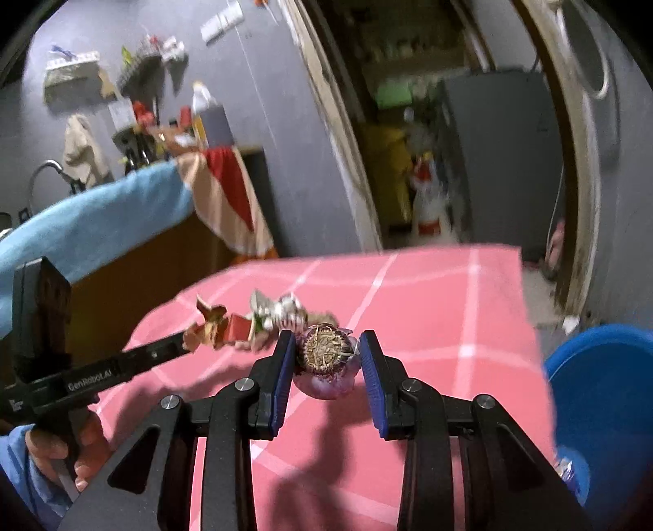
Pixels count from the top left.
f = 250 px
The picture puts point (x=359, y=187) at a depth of 0.647 m.
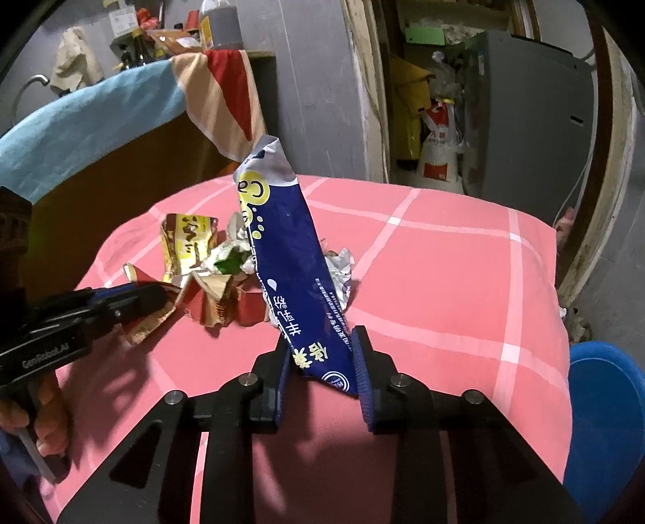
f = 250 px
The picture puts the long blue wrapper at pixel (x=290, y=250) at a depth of 0.125 m.
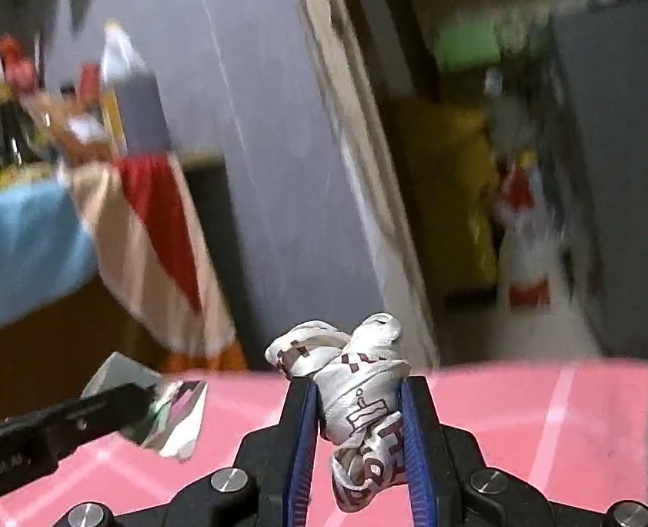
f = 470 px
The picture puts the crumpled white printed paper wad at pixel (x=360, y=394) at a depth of 0.114 m.
